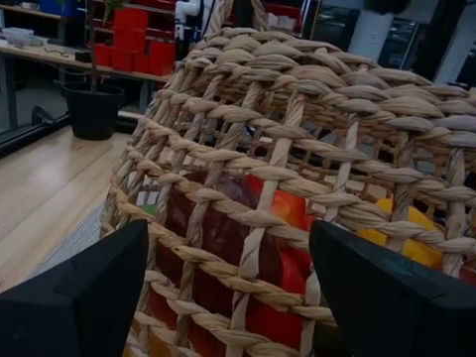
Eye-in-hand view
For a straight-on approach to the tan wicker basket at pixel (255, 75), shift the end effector 0.015 m to the right and 0.050 m up.
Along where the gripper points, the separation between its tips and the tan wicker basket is 0.077 m.
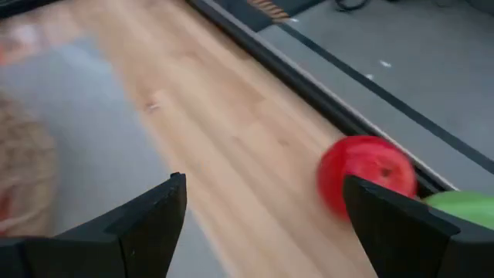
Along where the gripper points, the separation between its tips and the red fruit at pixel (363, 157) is 0.089 m.
